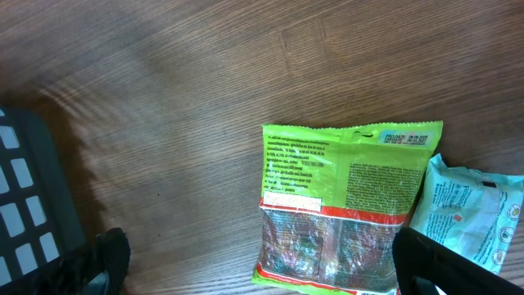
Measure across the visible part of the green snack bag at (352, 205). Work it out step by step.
Physical size ≈ 12.2 cm
Edges: (261, 199), (408, 210)
Size in the image = √((408 − 261)² + (210 − 199)²) = 147 px
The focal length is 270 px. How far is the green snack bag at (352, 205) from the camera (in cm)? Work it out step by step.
Distance from the camera = focal length × physical size ÷ size in the image = 270 × 12.2 ÷ 147 = 22.4 cm
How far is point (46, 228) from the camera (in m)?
0.247
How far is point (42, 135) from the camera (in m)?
0.273
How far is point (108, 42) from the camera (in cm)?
26.5
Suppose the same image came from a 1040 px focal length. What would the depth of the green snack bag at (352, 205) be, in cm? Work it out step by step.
Distance from the camera = focal length × physical size ÷ size in the image = 1040 × 12.2 ÷ 147 = 86.3 cm
